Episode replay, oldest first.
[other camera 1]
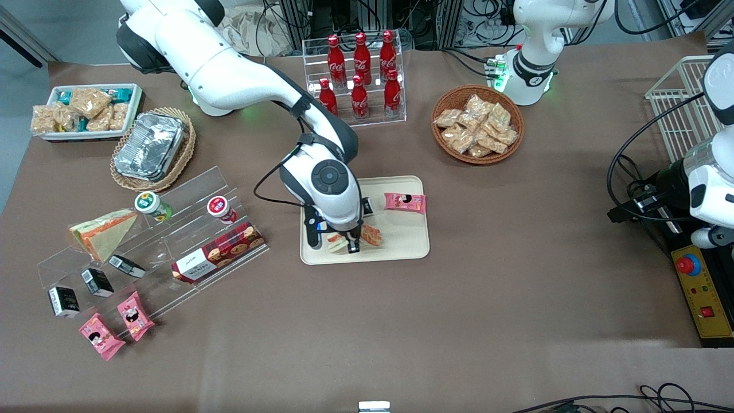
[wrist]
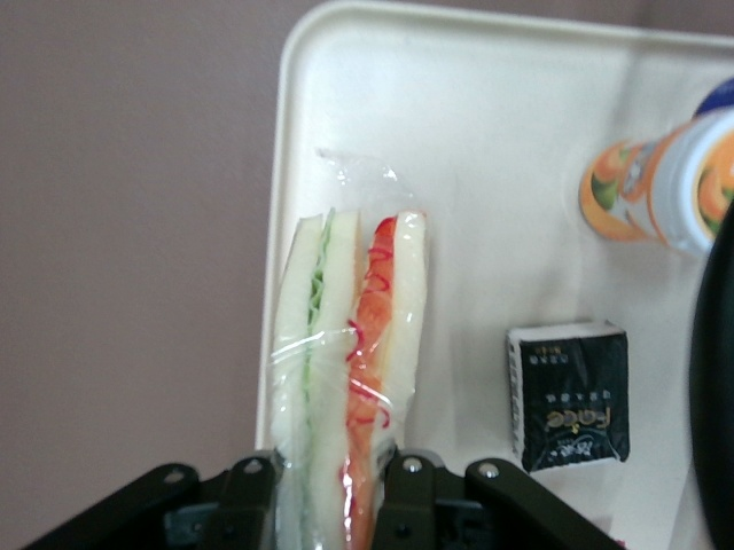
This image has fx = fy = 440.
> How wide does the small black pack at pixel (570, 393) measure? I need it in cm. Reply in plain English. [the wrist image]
5 cm
